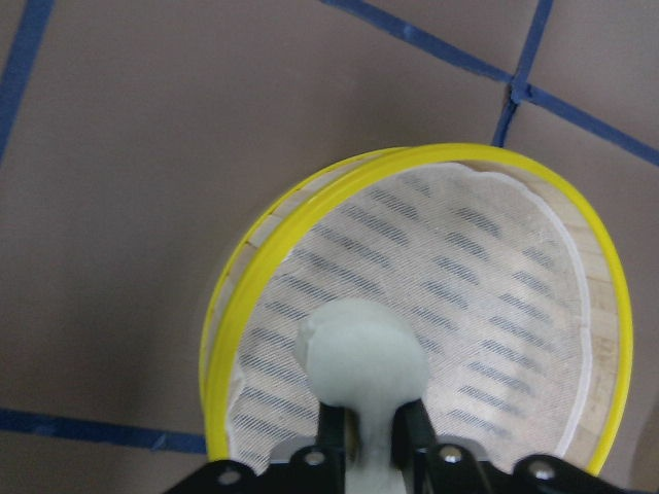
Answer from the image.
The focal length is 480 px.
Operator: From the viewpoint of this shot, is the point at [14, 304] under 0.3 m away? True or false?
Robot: true
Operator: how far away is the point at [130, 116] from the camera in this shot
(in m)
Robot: 0.218 m
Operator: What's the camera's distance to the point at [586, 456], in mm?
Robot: 263 mm
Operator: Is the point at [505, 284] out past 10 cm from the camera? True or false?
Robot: true
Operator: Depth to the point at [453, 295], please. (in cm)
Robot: 25.8 cm
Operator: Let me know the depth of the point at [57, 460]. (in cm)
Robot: 22.4 cm
